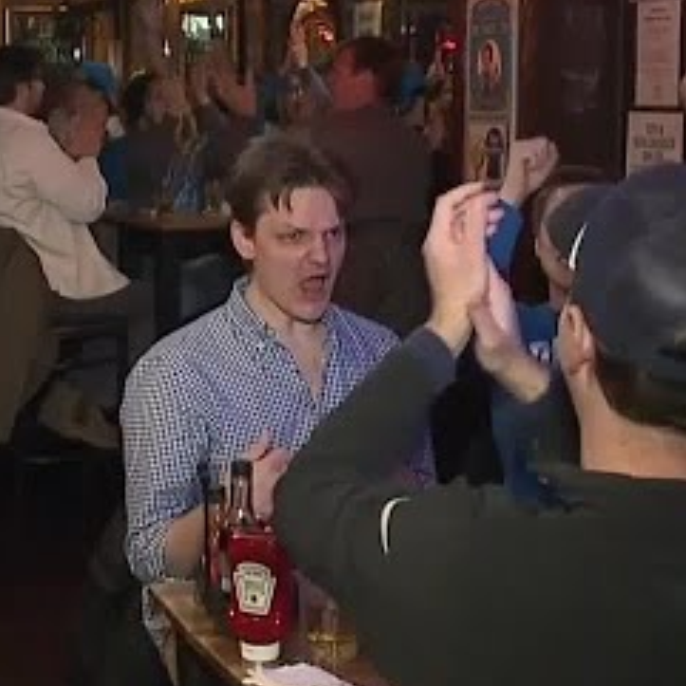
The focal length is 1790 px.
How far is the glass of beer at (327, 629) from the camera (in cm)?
235.2
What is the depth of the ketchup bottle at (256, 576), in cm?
230.1
